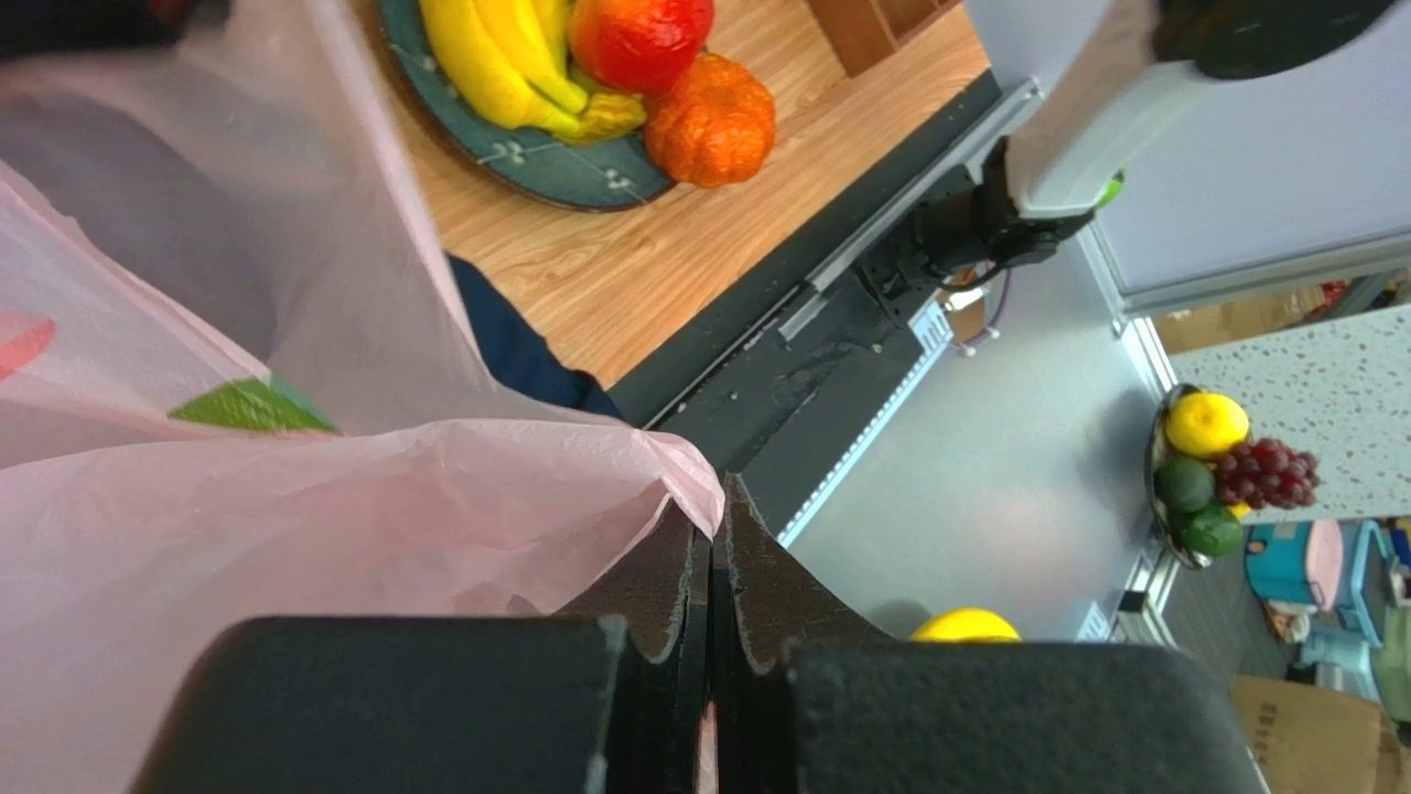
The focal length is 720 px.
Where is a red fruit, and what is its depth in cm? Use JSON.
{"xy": [634, 36], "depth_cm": 34.5}
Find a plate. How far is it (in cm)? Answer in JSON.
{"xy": [600, 178], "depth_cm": 42.9}
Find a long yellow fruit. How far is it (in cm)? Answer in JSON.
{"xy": [482, 75], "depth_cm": 35.5}
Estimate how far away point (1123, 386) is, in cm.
83.4
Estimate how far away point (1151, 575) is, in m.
0.821
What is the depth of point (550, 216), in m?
0.426
